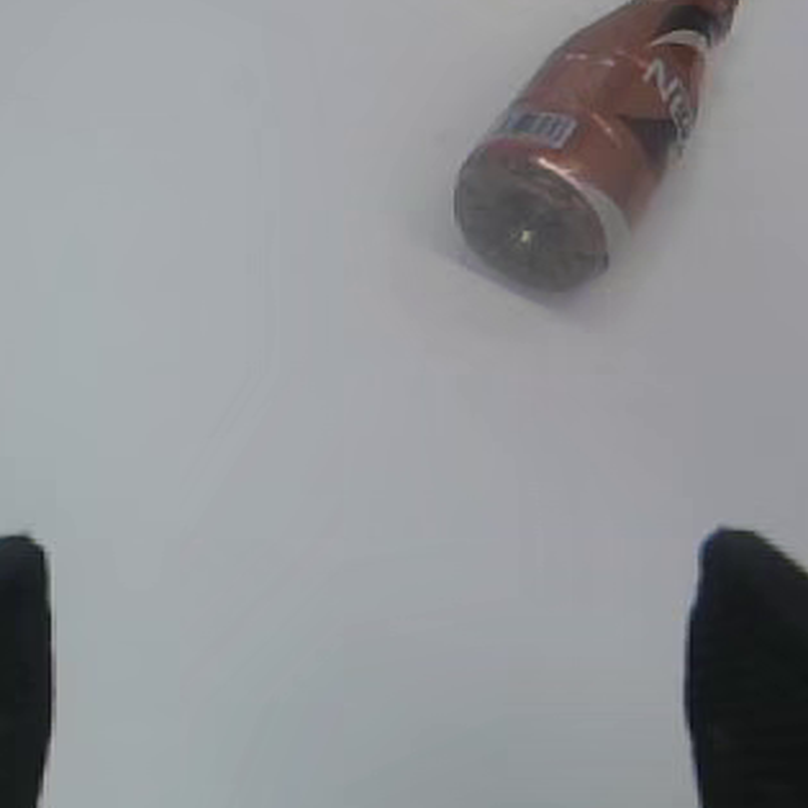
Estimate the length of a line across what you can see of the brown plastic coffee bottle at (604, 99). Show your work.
Actual size ~ 5.1 cm
Endpoints: (549, 60), (677, 150)
Size in pixels = sqrt((677 - 549)**2 + (150 - 60)**2) = 156 px
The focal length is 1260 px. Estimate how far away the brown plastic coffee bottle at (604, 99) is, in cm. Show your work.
Depth = focal length * actual size / size in pixels = 1260 * 5.1 / 156 = 41.2 cm
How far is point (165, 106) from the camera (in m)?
0.470
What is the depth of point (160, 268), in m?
0.424
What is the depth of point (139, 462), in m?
0.379
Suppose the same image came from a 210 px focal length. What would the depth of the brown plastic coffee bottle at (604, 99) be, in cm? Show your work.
Depth = focal length * actual size / size in pixels = 210 * 5.1 / 156 = 6.9 cm
